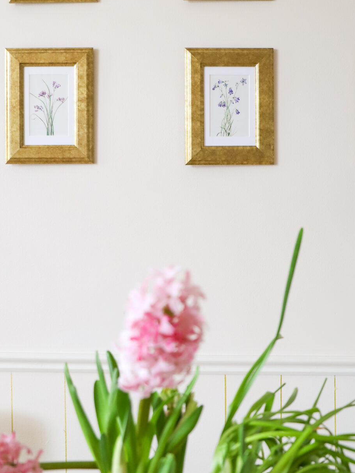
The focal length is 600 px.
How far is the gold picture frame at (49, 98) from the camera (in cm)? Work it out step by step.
Endpoints: (49, 48), (49, 163)
True size ≈ 32.3 cm
Apparent size = 163 - 48 = 115 px
Depth = focal length × true size / apparent size = 600 × 32.3 / 115 = 168.5 cm
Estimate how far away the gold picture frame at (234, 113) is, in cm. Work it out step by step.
Endpoints: (229, 48), (229, 164)
True size ≈ 32.5 cm
Apparent size = 164 - 48 = 116 px
Depth = focal length × true size / apparent size = 600 × 32.5 / 116 = 168.1 cm
